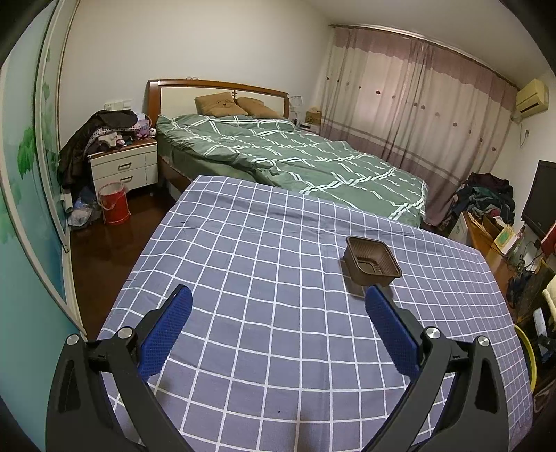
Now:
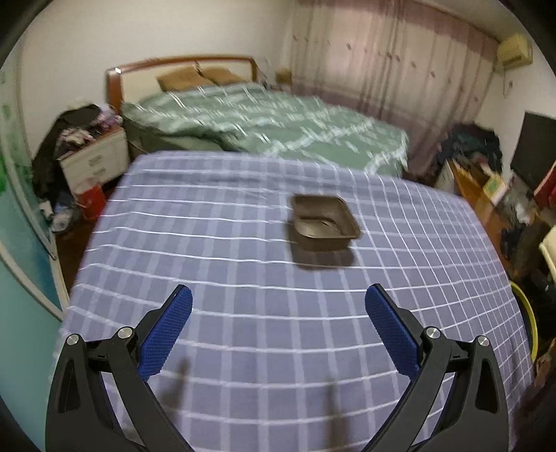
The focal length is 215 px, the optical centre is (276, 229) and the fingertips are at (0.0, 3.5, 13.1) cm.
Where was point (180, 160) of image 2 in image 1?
[240, 188]
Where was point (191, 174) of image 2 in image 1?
[251, 203]
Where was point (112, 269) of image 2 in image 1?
[174, 278]
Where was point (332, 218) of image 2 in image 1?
[375, 260]
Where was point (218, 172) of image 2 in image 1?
[277, 206]
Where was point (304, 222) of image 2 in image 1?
[357, 261]
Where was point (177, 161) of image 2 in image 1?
[236, 188]
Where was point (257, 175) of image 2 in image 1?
[311, 213]
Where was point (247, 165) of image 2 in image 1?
[302, 204]
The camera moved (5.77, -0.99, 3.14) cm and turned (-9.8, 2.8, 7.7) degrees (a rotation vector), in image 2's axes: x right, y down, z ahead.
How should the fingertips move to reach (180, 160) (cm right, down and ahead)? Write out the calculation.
Same point in image 1: (240, 188)
Lens distortion: too large to triangulate
Depth ≈ 28.7 cm
Right of the camera ≈ -14.3 cm
Down from the camera ≈ -10.3 cm
From the fingertips = (right, down, depth) - fingertips = (-14.3, -10.3, 28.7) - (0.0, 3.5, 13.1) = (-14.3, -13.8, 15.6) cm
Is that point where the fingertips would close? no
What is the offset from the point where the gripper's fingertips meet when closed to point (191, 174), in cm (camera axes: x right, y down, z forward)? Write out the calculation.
Same point in image 1: (251, 203)
Lens distortion: too large to triangulate
Depth ≈ 27.3 cm
Right of the camera ≈ -11.7 cm
Down from the camera ≈ -7.6 cm
From the fingertips = (right, down, depth) - fingertips = (-11.7, -7.6, 27.3) - (0.0, 3.5, 13.1) = (-11.7, -11.1, 14.2) cm
Is that point where the fingertips would close? no
